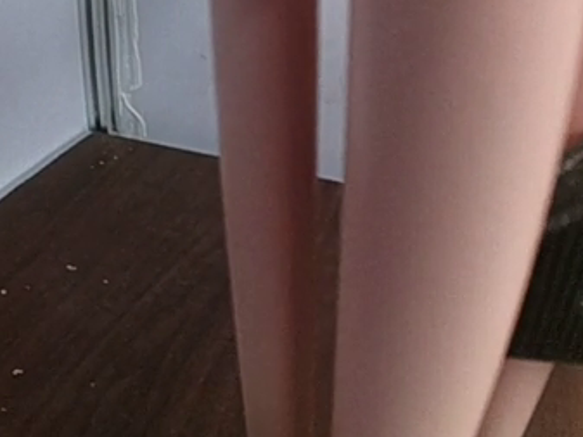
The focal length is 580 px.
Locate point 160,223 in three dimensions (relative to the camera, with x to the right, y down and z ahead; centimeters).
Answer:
(-11.5, 0.5, 50.2)

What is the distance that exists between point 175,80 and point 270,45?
0.628m

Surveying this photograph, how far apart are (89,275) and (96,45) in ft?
1.078

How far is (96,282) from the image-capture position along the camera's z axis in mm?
430

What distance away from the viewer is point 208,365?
37.0cm

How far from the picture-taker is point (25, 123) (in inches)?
22.44

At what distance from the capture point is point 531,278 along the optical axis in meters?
0.057

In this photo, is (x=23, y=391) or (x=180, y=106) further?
(x=180, y=106)

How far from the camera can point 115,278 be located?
1.428ft

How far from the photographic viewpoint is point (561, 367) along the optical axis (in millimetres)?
374

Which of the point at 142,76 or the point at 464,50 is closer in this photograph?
the point at 464,50

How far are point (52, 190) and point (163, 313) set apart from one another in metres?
0.211

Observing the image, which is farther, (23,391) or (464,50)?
(23,391)

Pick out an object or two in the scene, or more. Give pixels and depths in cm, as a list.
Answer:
- pink tubes (464, 183): 4.2 cm

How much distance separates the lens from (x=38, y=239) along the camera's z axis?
470 millimetres

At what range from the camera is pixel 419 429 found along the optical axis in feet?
0.186

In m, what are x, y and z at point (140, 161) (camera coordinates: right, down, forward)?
(-0.158, -0.059, 0.596)
